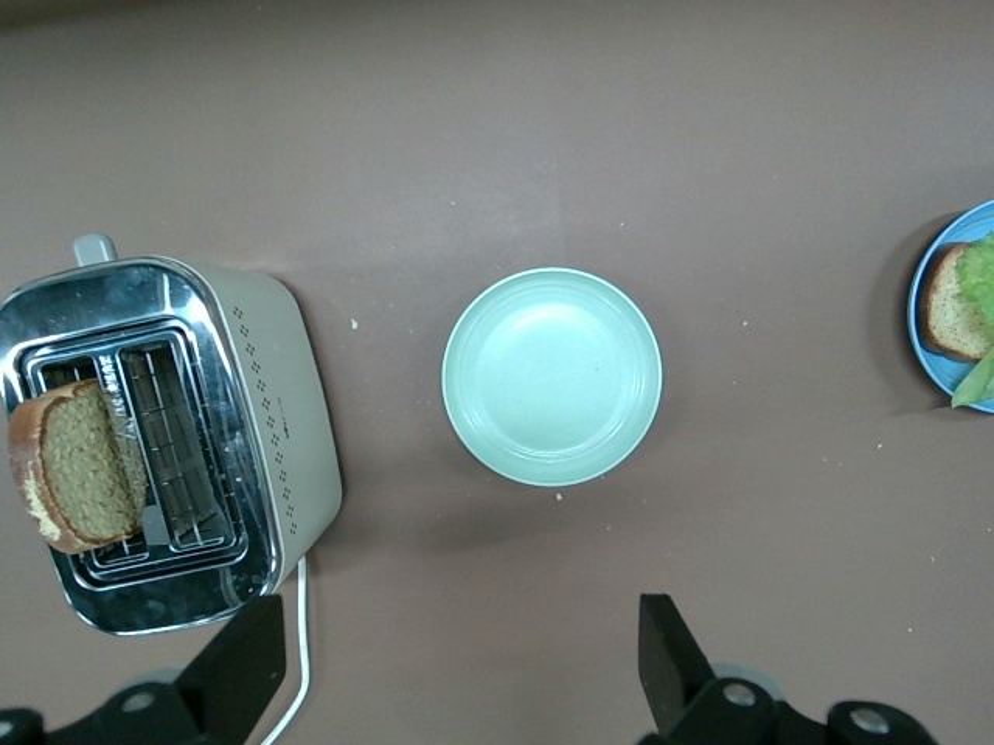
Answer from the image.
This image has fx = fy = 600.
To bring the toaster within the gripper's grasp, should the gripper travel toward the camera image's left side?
Yes
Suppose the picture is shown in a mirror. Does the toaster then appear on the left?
No
